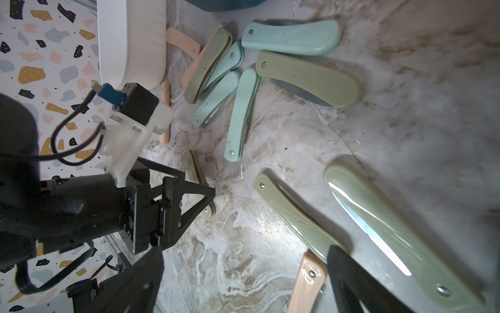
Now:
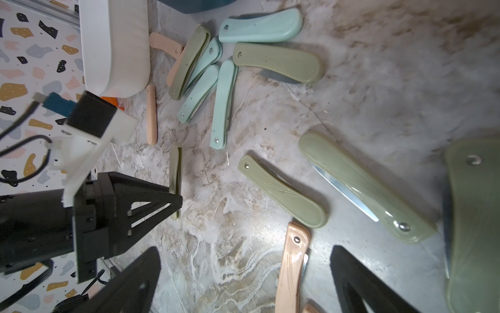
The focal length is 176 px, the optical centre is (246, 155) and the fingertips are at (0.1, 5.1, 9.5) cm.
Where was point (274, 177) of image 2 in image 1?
[291, 203]
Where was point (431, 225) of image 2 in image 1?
[477, 295]
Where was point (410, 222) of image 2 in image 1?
[451, 287]
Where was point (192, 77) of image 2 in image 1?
[210, 81]
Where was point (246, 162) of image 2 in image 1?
[262, 181]
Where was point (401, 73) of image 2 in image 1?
[460, 113]
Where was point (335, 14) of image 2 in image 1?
[382, 32]
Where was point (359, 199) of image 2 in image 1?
[390, 248]
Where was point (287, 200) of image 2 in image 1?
[305, 231]
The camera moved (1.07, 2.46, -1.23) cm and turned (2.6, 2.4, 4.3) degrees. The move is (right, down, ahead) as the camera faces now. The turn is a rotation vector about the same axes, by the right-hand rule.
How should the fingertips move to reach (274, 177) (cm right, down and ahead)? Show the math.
In image 1: (291, 203)
Lens distortion: small
Without the rotation = (291, 203) rotated by (-2.6, -2.4, -4.3) degrees = (288, 208)
Shift in y = 208 - 177 = 31 px
Pixels from centre = 208 - 155 = 53 px
Depth = (focal length × move down - pixels from centre × move ahead) / shift = (176 × 2.46 - 53 × (-1.23)) / 31 = (432.96 - (-65.19)) / 31 = 498.15 / 31 = 16.1 cm
Right of the camera = (x - centre x) × depth / focal length = (274 - 246) × 16.1 / 176 = 2.6 cm
Down from the camera = (y - centre y) × depth / focal length = (177 - 155) × 16.1 / 176 = 2.0 cm
From the fingertips = (right, down, depth) - fingertips = (2.6, 2.0, 16.1) - (0.1, 5.1, 9.5) = (2.5, -3.1, 6.6) cm
If I closed now, would that point be between the fingertips? no
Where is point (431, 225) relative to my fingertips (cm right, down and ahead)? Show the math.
In image 1: (477, 295)
Lens distortion: small
Without the rotation = (477, 295) rotated by (-2.6, -2.4, -4.3) degrees = (475, 283)
Shift in y = 283 - 225 = 58 px
Pixels from centre = 283 - 155 = 128 px
Depth = (focal length × move down - pixels from centre × move ahead) / shift = (176 × 2.46 - 128 × (-1.23)) / 58 = (432.96 - (-157.44)) / 58 = 590.4 / 58 = 10.2 cm
Right of the camera ≈ 10.8 cm
Down from the camera ≈ 3.8 cm
From the fingertips = (right, down, depth) - fingertips = (10.8, 3.8, 10.2) - (0.1, 5.1, 9.5) = (10.7, -1.3, 0.7) cm
If I closed now, would that point be between the fingertips? no
